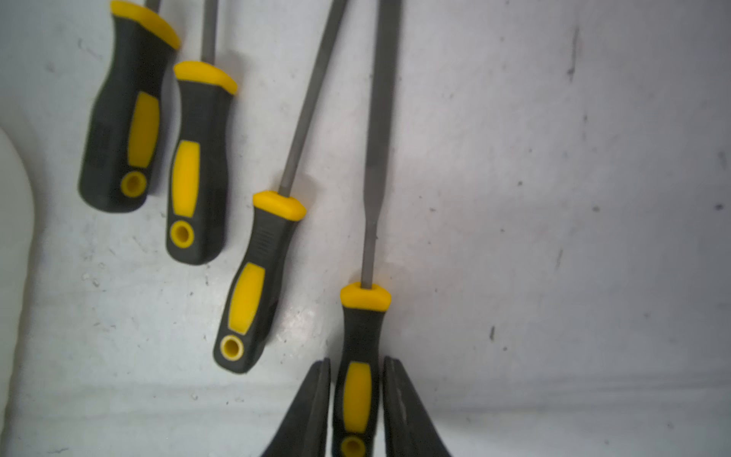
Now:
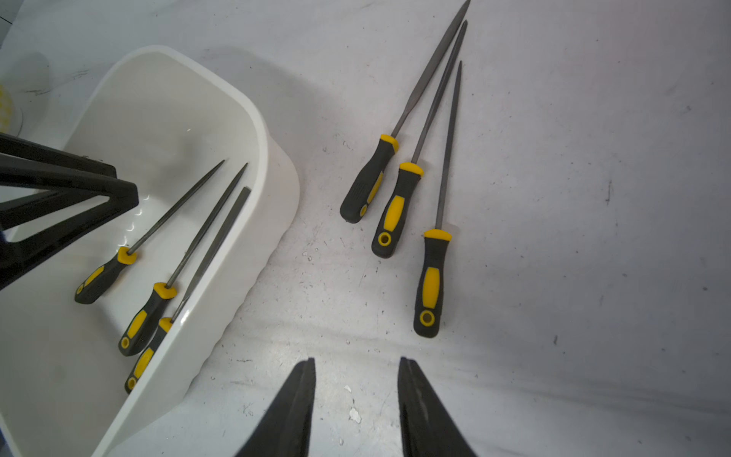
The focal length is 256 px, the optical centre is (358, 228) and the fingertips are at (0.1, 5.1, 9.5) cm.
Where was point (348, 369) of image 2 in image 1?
[206, 433]
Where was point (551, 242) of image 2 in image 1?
[479, 175]
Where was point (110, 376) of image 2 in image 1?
out of view
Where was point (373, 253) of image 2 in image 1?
[175, 260]
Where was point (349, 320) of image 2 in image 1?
[187, 365]
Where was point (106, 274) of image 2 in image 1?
out of view
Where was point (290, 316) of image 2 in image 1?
[99, 377]
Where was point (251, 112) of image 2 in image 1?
out of view
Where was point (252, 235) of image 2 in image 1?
out of view
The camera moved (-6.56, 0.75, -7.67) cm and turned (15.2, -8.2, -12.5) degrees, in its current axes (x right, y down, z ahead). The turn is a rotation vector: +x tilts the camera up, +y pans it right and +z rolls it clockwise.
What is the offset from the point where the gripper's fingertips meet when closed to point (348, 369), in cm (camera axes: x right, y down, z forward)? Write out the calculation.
In image 1: (206, 433)
Lens distortion: small
Corrected for the turn = (206, 433) rotated by (-15.2, 8.2, 12.5) degrees = (165, 500)
Shift in x = 165 − 348 = -183 px
Pixels from centre = 165 − 358 = -193 px
Depth = (focal length × move right − pixels from centre × move ahead) / shift = (256 × (-6.56) − (-193) × (-7.67)) / (-183) = (-1679.36 − 1480.31) / (-183) = -3159.67 / (-183) = 17.3 cm
Right of the camera ≈ -0.7 cm
Down from the camera ≈ 8.9 cm
From the fingertips = (right, down, depth) − fingertips = (-0.7, 8.9, 17.3) − (0.1, 5.1, 9.5) = (-0.8, 3.8, 7.8) cm
Between the fingers? no
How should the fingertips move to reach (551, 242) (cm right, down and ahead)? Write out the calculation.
In image 1: (479, 175)
Lens distortion: small, but non-square pixels can throw off triangulation
Estimated depth ≈ 15.6 cm
Right of the camera = (x − centre x) × depth / focal length = (551 − 358) × 15.6 / 256 = 11.8 cm
Down from the camera = (y − centre y) × depth / focal length = (242 − 228) × 15.6 / 256 = 0.9 cm
From the fingertips = (right, down, depth) − fingertips = (11.8, 0.9, 15.6) − (0.1, 5.1, 9.5) = (11.7, -4.2, 6.1) cm
Between the fingers? no
